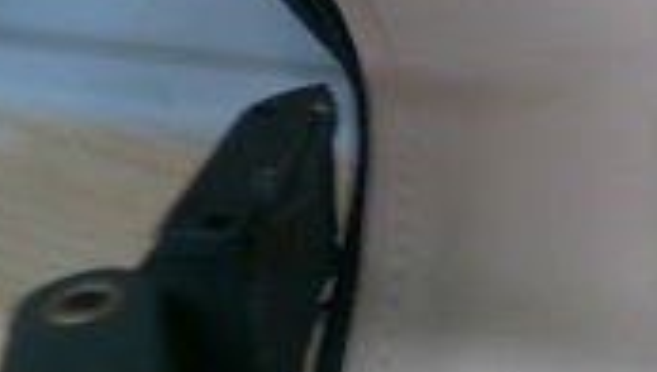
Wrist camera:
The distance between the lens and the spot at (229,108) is 12.8 cm.
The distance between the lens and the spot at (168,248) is 7.2 cm.
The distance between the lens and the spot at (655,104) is 8.4 cm.
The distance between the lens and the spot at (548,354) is 7.7 cm.
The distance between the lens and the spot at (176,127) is 14.1 cm.
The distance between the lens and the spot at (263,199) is 7.5 cm.
